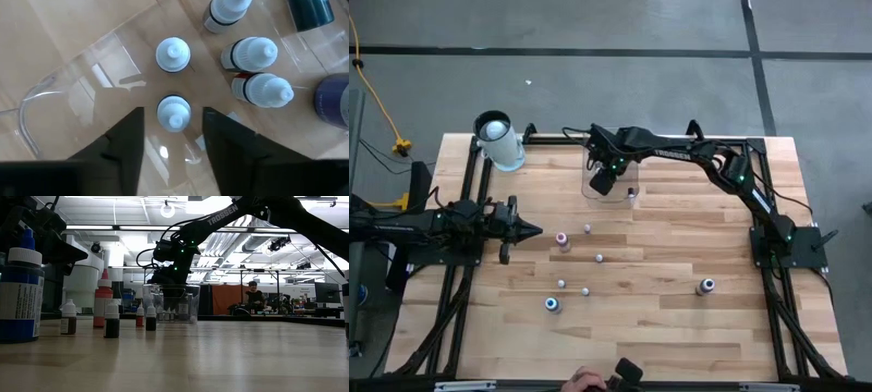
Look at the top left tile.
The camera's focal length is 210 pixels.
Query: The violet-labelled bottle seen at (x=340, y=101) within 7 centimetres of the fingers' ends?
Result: No
